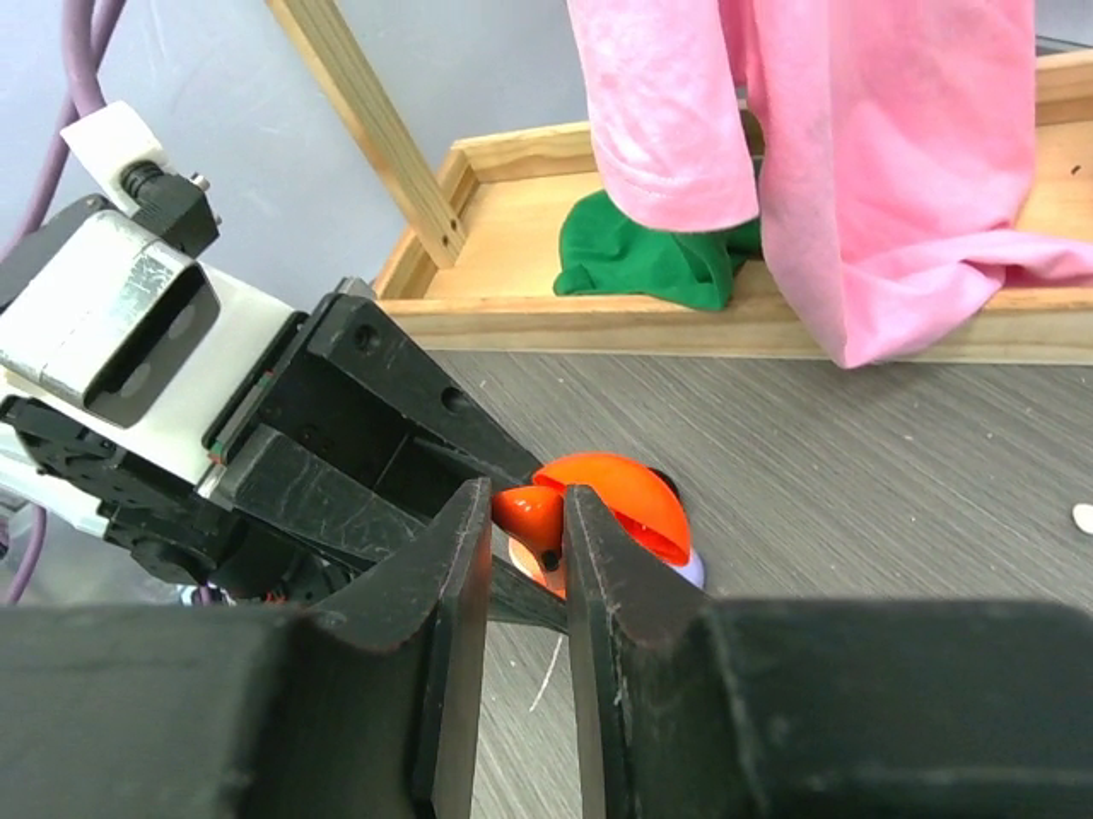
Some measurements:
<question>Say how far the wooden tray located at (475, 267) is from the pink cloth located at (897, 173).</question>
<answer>Around 361 mm.</answer>
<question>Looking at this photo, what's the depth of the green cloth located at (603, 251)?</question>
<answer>Around 569 mm.</answer>
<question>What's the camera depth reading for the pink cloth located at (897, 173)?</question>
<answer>Around 410 mm.</answer>
